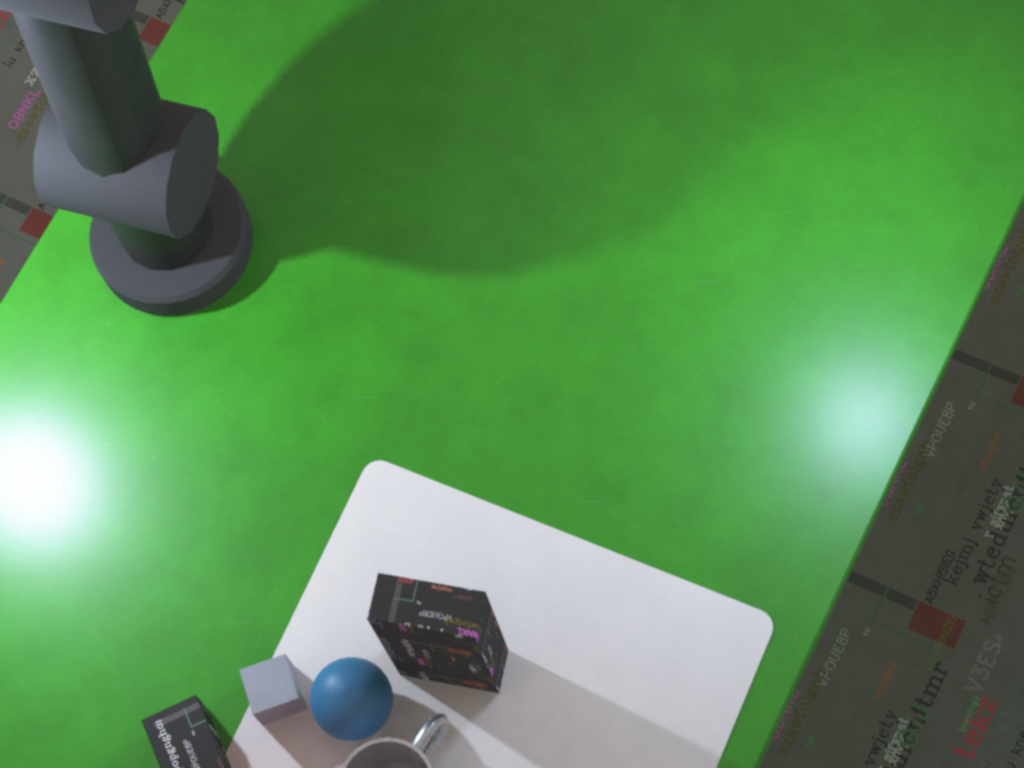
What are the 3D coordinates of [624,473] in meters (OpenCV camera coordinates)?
(0.094, 0.075, 1.889)

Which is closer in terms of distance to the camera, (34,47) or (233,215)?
(34,47)

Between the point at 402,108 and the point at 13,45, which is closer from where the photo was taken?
the point at 402,108

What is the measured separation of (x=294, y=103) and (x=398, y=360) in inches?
10.77

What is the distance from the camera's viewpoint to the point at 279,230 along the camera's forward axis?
78.88 inches

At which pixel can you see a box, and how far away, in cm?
(439, 632), 167.6 cm

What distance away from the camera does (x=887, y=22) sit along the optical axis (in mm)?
2019

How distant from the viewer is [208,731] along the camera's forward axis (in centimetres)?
180.3

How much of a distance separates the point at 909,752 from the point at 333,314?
1029 millimetres

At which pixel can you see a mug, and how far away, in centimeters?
[402,749], 176.4 centimeters

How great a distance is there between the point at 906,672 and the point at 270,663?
1.08 m

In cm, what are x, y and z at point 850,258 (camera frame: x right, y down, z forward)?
(29.0, -10.8, 194.0)

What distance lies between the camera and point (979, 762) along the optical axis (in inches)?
103.13

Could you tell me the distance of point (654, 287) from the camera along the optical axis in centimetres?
194.8

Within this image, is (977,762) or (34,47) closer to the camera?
(34,47)

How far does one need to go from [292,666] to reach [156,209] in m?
0.39

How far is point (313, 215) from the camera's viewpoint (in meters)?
2.01

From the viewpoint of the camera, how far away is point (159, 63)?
2078mm

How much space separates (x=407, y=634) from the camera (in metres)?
1.70
